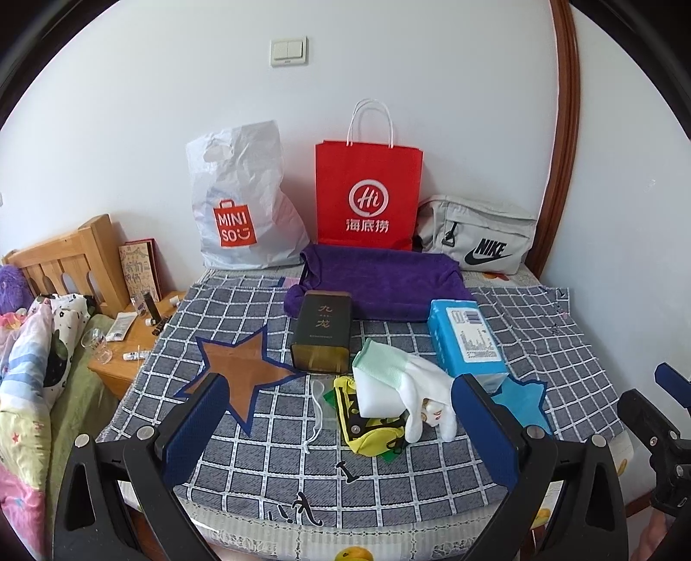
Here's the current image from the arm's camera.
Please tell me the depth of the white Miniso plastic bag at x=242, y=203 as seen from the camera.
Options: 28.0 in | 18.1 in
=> 18.1 in
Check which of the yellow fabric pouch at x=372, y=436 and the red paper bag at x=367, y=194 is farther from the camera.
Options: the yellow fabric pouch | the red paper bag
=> the red paper bag
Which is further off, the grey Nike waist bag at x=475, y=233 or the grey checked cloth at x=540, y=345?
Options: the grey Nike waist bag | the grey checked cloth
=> the grey Nike waist bag
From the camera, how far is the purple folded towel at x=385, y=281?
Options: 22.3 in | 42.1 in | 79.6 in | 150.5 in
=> 22.3 in
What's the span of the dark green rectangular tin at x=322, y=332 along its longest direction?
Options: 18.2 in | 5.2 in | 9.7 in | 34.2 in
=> 5.2 in
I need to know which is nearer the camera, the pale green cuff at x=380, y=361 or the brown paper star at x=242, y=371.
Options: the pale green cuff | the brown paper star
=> the pale green cuff
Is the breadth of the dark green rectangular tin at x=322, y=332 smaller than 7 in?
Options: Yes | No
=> Yes
